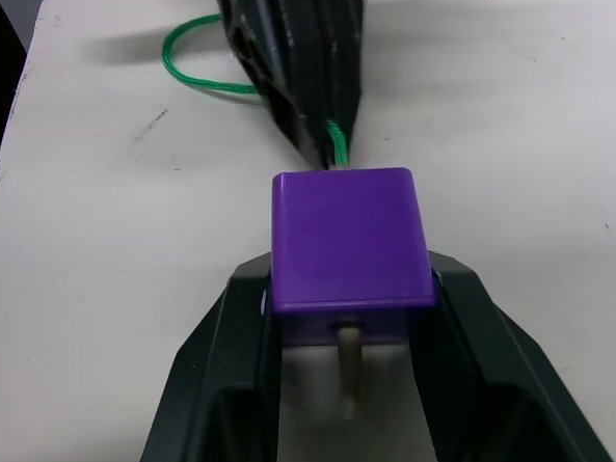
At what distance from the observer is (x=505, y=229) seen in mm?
102

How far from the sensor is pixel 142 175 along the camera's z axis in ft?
0.372

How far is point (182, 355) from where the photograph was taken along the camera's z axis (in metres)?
0.063

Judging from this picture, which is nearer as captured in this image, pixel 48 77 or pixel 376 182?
pixel 376 182

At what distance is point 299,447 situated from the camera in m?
0.079

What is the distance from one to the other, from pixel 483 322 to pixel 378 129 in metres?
0.067

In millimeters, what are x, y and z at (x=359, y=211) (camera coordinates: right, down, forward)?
(10, -4, 76)

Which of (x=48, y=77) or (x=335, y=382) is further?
(x=48, y=77)

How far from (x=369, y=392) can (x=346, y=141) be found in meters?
0.055

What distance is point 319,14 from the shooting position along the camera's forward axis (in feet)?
0.304

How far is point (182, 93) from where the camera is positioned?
0.127 meters

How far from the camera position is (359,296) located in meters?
0.069

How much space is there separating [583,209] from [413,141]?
0.047 metres

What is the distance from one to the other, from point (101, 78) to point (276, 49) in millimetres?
75

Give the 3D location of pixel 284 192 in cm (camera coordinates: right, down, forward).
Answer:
(-0.5, -0.7, 7.8)

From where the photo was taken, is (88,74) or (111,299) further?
(88,74)

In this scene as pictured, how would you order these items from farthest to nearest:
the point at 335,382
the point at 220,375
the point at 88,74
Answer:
the point at 88,74, the point at 335,382, the point at 220,375

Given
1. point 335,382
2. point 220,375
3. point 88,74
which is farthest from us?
point 88,74

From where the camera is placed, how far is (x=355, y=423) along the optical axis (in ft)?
0.264

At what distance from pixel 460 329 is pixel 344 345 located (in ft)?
0.076

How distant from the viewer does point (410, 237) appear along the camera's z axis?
2.91 inches

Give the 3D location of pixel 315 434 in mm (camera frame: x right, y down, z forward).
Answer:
(1, 41, 80)
